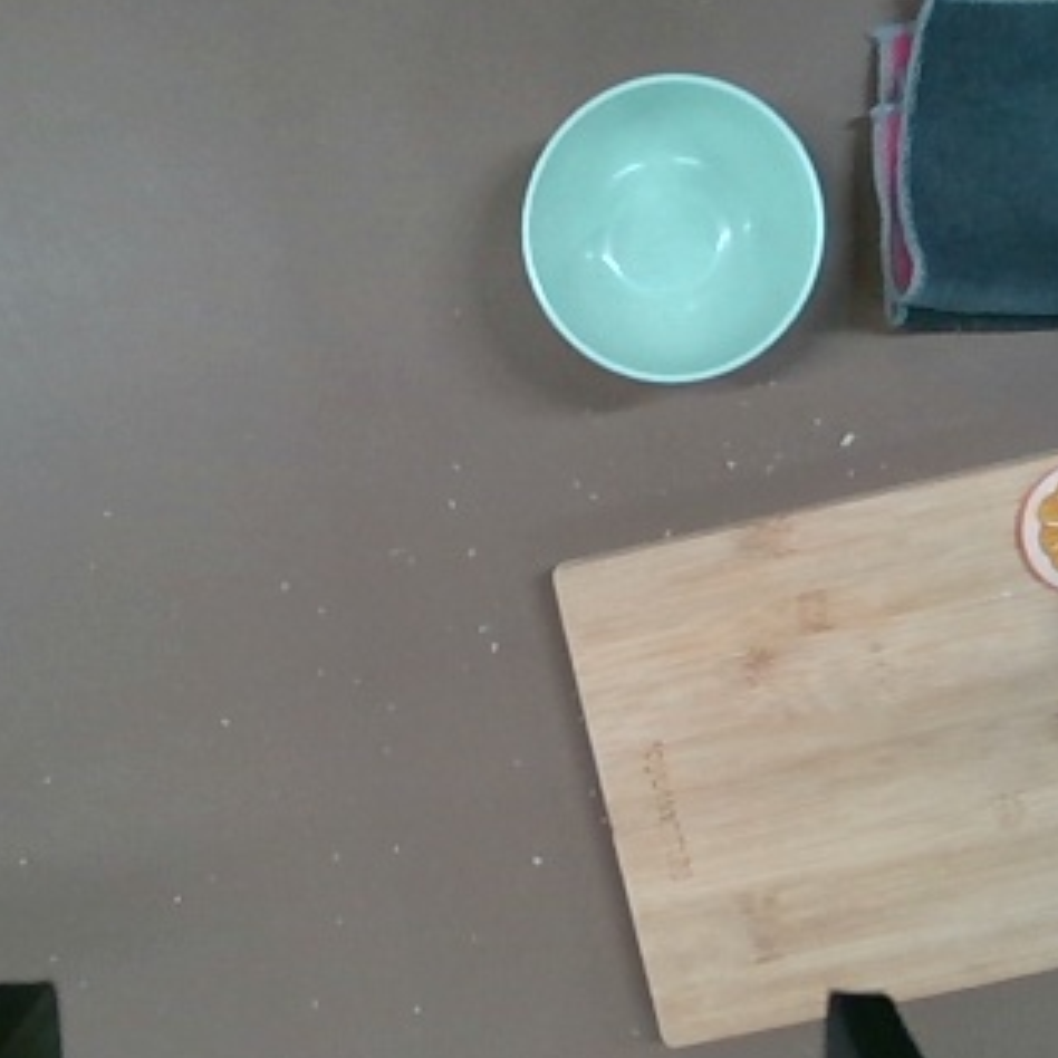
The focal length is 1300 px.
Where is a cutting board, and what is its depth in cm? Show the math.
Location: (872, 788)
Opposite edges: (917, 486), (1023, 973)
Size in the image = sqrt((1023 - 917)^2 + (973 - 486)^2) = 498 px
Actual size: about 23.7 cm
Depth = focal length * actual size / size in the image = 1300 * 23.7 / 498 = 61.9 cm
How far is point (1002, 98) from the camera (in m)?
0.54
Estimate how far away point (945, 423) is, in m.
0.58
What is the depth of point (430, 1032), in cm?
63.1
